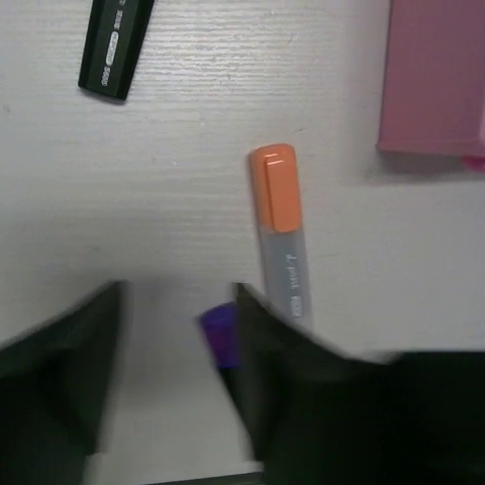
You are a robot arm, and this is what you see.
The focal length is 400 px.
Is the pink bin at pixel 454,70 at a distance of less than 9 centimeters from the tips of the gripper fingers? Write 1 for yes and 0 for no. -> 0
